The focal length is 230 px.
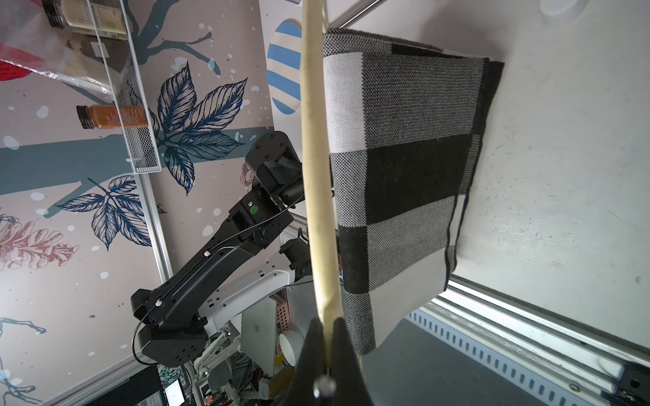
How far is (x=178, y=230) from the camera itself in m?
0.67

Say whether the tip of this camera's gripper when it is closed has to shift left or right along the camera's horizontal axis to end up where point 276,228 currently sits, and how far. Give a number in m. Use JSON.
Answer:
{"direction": "left", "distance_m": 0.082}

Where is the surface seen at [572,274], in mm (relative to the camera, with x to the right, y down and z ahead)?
(308, 87, 285)

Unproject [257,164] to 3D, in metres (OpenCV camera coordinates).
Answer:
(-0.097, -0.047, 0.320)

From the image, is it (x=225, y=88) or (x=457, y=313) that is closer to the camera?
(x=457, y=313)

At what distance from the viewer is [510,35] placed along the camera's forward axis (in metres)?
0.28

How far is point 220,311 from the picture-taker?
42.6 cm

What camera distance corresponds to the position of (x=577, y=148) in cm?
25.8

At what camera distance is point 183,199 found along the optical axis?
66.1 centimetres

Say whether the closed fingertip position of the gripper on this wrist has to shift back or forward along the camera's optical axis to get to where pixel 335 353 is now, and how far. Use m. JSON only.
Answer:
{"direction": "back", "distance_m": 0.021}

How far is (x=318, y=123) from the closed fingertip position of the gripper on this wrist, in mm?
81

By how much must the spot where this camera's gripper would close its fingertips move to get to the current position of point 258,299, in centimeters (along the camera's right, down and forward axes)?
(-14.3, 14.3, 38.1)

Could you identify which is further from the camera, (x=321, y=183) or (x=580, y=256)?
(x=580, y=256)

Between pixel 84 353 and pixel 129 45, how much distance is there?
695 mm

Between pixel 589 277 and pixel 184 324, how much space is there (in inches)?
22.13

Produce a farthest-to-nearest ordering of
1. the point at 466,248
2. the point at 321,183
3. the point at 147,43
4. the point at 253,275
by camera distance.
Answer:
the point at 147,43
the point at 253,275
the point at 466,248
the point at 321,183

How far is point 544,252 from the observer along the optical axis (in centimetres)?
30.0

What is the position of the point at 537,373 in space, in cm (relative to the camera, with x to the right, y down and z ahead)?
(31.1, 23.8, 33.6)

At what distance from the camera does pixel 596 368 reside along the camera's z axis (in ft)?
0.95

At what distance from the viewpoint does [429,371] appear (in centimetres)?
48.0

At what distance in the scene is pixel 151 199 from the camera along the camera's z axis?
584 mm

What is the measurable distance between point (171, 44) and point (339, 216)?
2.201 feet

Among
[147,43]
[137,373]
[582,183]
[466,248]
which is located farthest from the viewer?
[137,373]

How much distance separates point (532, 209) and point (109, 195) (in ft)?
2.76

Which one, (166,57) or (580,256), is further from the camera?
(166,57)

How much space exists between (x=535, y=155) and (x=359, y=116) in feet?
0.81

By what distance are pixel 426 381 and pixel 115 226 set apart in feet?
2.66
